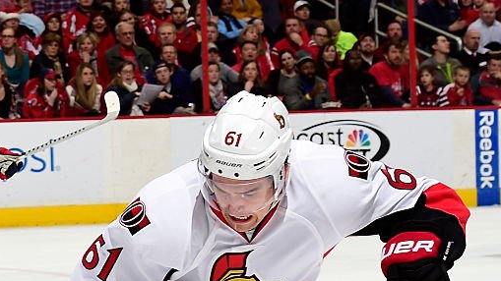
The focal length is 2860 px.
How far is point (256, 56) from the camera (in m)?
21.141
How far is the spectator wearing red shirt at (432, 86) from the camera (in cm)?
2143.7
